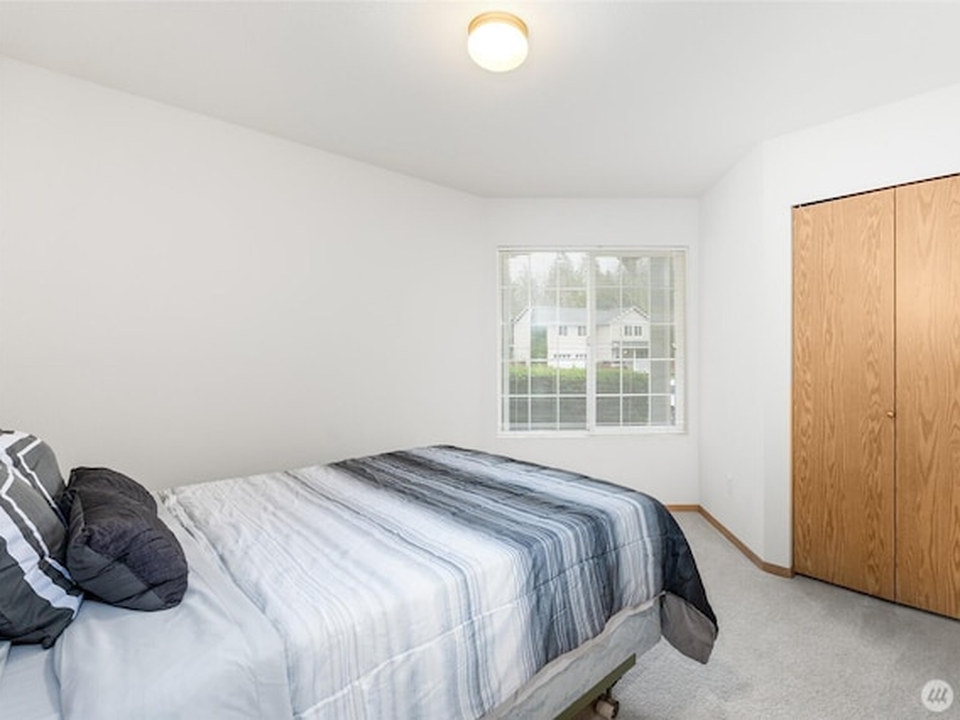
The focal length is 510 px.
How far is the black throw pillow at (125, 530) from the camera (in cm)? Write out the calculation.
Opposite edges: (123, 474), (124, 609)
Actual size ≈ 31.1 cm
Size in pixels = √((124 − 123)² + (609 − 474)²) = 135 px
Depth = focal length × actual size / size in pixels = 510 × 31.1 / 135 = 117.5 cm
